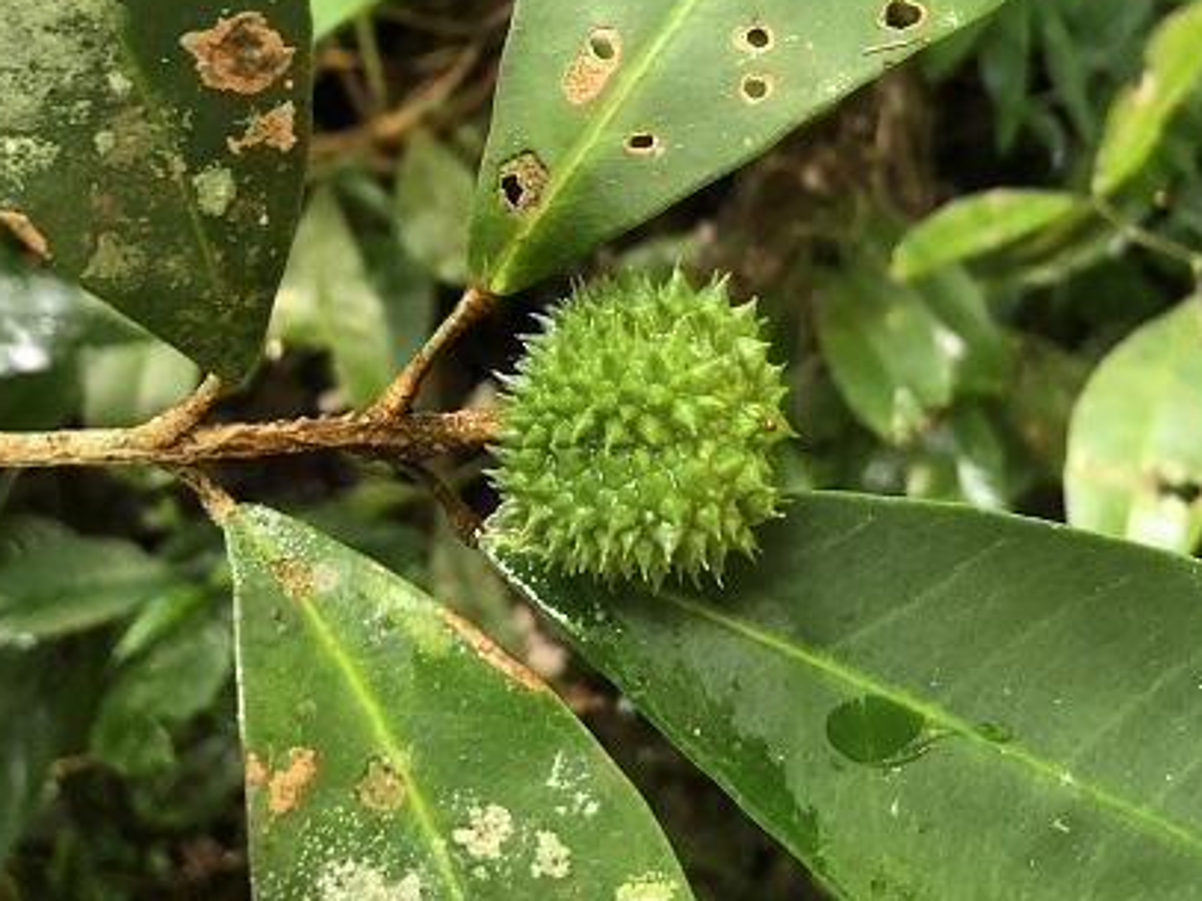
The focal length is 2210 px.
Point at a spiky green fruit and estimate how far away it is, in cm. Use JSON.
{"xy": [639, 435], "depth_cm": 21.9}
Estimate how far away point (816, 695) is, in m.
0.223
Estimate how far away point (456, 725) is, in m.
0.219
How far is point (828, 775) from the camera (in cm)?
22.1
